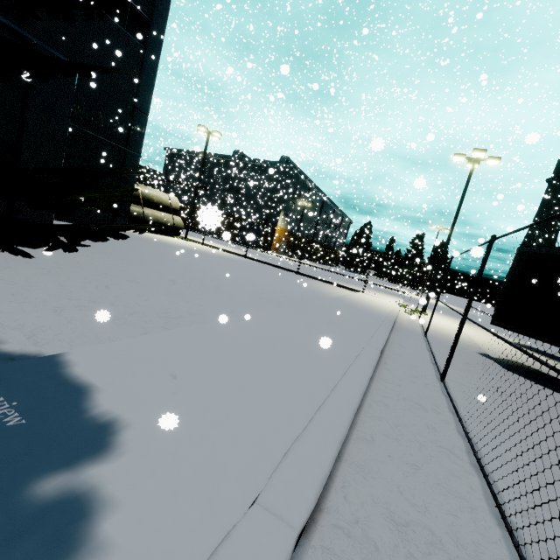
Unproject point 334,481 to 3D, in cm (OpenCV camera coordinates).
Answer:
(47, 173, 241)

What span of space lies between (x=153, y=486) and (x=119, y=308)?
3938 mm

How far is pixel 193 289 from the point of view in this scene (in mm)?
8016

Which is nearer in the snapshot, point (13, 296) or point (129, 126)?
point (13, 296)

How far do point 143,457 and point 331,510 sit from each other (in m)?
1.44

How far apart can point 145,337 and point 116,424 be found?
69.2 inches

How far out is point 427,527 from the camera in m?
2.20

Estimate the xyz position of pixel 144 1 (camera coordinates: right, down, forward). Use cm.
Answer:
(-772, -1591, 1598)

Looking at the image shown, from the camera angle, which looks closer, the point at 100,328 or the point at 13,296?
the point at 100,328

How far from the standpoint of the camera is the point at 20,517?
1.44 metres

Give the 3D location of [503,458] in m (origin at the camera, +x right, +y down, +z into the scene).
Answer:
(2.76, 2.21, 3.46)

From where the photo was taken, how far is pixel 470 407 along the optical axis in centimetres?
485

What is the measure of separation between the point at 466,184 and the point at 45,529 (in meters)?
21.3

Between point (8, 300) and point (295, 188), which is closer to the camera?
point (8, 300)

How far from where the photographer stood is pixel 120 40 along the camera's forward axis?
15.5 m

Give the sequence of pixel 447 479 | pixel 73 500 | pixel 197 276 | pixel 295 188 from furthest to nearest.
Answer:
pixel 295 188, pixel 197 276, pixel 447 479, pixel 73 500

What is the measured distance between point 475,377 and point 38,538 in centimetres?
804

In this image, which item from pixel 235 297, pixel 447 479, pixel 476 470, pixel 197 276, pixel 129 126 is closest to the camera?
pixel 447 479

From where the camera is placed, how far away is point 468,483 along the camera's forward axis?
2863mm

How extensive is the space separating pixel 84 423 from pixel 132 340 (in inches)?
63.4

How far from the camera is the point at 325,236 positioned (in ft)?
249

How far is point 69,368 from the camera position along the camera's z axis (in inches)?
108

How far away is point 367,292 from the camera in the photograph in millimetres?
20812
